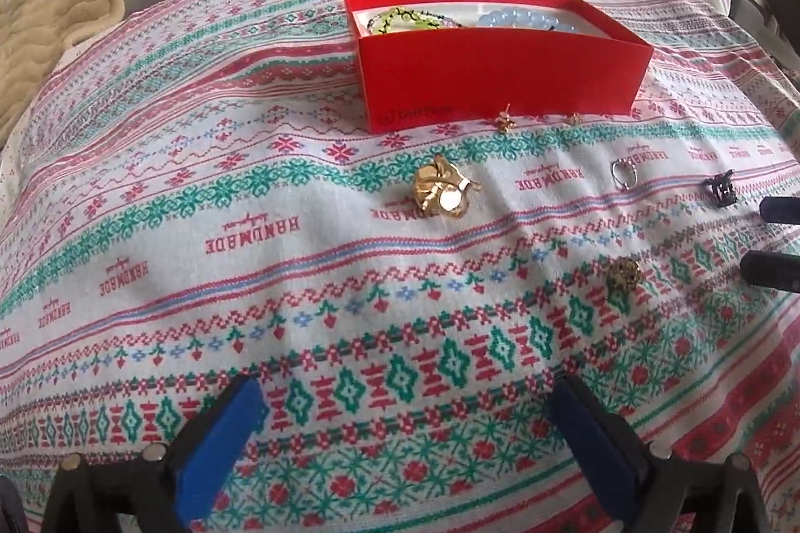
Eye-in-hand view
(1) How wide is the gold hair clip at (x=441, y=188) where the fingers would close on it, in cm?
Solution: ~3 cm
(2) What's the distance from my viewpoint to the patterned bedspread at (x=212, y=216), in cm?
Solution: ~13 cm
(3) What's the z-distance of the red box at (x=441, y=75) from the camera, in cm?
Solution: ~14 cm
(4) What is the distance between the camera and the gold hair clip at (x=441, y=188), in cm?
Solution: ~14 cm
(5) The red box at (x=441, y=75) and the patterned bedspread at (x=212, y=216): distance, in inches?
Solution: ~5 in
